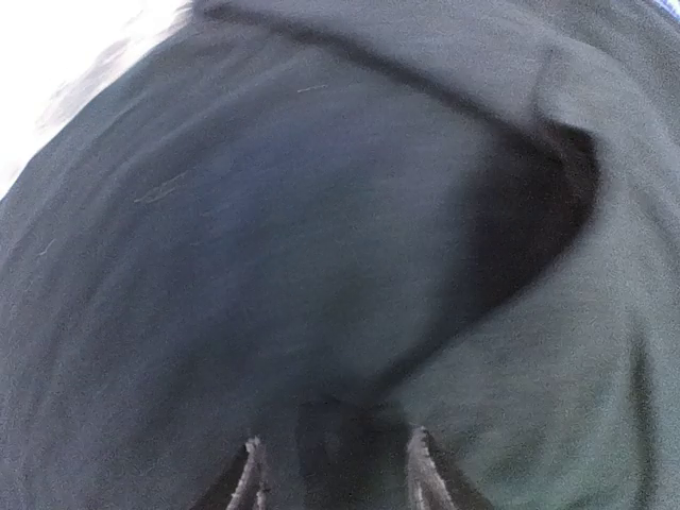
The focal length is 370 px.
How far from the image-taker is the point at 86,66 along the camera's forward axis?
170 millimetres

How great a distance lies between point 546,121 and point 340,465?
5.89 inches

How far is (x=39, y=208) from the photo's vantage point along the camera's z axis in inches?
5.94

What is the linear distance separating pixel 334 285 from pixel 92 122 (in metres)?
0.15

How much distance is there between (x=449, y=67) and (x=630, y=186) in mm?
90

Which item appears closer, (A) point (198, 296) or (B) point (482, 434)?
(B) point (482, 434)

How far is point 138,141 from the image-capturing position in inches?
5.83

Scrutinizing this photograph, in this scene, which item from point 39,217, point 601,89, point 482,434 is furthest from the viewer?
point 39,217

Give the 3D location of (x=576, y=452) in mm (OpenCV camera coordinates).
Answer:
(82, 66, 91)

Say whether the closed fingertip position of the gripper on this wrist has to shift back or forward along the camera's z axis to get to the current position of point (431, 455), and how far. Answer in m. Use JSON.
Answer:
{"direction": "back", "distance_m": 0.017}

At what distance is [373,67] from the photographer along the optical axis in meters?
0.14

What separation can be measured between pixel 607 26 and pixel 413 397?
0.21 metres

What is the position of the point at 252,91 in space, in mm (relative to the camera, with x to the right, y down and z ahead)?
(-34, -71, 144)

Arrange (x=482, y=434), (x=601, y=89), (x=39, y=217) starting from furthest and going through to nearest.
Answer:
(x=39, y=217)
(x=601, y=89)
(x=482, y=434)

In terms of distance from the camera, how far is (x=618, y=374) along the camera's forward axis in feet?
0.31

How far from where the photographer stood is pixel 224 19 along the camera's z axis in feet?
0.52

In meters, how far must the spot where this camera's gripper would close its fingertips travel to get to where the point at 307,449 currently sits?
0.02

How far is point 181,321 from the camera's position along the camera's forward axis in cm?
12.7

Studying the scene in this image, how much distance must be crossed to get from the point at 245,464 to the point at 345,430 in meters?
0.04

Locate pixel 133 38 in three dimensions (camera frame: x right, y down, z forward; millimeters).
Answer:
(-117, -129, 168)

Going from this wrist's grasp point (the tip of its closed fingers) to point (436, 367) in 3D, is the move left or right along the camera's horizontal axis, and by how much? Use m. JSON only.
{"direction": "right", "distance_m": 0.031}

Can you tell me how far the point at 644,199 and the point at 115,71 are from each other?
26.7 cm

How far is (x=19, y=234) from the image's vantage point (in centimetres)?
15.0

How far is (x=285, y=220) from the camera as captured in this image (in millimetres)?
129

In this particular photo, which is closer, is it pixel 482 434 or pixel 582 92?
pixel 482 434

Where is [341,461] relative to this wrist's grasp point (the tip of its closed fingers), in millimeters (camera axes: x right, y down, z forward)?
(1, 13, 14)
